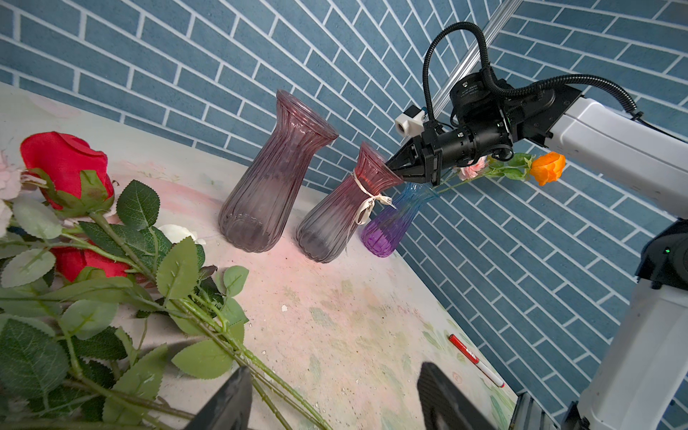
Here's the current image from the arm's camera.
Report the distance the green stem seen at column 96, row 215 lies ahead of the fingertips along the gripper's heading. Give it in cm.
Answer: Approx. 13.6 centimetres.
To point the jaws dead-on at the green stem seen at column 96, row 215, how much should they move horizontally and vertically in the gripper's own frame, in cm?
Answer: 20.5 centimetres to the left and 0.8 centimetres up.
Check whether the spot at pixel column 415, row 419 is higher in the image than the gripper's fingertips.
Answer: No.
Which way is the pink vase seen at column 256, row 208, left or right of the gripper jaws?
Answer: Left.
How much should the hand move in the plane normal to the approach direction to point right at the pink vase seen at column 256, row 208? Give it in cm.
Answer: 11.0 centimetres to the left and 3.7 centimetres down.
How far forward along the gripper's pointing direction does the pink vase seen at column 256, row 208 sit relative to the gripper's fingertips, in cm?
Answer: Approx. 26.9 centimetres.
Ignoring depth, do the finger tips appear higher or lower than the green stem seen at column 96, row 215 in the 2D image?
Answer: Lower.
